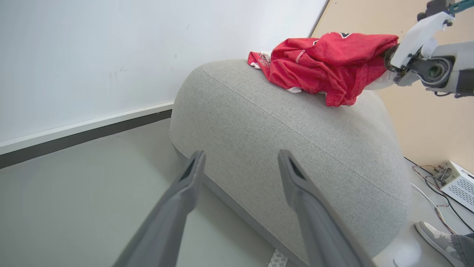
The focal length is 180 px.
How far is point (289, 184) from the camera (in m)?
0.09
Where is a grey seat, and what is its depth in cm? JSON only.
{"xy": [289, 140], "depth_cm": 32.9}
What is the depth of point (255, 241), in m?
0.48
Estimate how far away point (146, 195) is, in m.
0.47
